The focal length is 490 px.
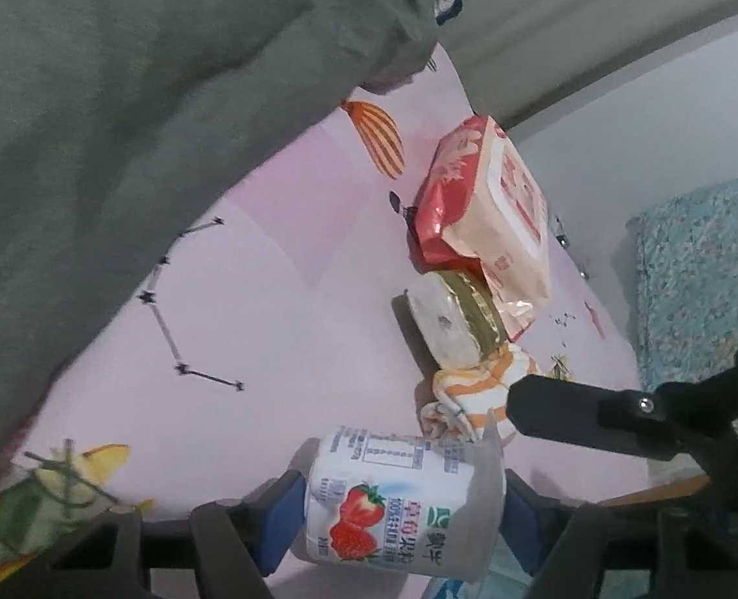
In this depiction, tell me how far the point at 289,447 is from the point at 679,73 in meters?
2.02

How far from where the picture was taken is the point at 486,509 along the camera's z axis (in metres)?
0.13

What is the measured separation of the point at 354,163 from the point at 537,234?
156 mm

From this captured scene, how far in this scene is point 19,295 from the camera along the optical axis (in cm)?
9.9

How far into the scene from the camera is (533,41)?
71.08 inches

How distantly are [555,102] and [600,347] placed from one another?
172.4 centimetres

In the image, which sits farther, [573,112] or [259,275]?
[573,112]

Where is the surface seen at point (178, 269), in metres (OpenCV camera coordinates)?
(-0.068, -0.012, 0.163)

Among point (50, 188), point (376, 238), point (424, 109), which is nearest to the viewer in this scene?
point (50, 188)

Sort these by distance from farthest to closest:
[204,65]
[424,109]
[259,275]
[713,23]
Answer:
1. [713,23]
2. [424,109]
3. [259,275]
4. [204,65]

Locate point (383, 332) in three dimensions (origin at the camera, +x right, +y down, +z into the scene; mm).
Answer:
(7, 17, 243)

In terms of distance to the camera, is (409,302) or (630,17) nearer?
(409,302)

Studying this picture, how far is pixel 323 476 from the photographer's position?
0.454ft

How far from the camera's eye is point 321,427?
18.9 centimetres

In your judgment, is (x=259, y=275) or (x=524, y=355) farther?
(x=524, y=355)

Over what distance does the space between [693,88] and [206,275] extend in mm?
2017

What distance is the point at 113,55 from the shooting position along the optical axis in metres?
0.12

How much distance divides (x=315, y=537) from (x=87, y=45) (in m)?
0.16

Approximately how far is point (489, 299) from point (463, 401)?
89 mm

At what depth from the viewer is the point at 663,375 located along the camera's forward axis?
4.168 ft

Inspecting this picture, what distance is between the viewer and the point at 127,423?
0.423 ft

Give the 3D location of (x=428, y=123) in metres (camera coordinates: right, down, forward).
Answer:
(0.048, -0.150, 0.387)

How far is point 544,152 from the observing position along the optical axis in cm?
188.4
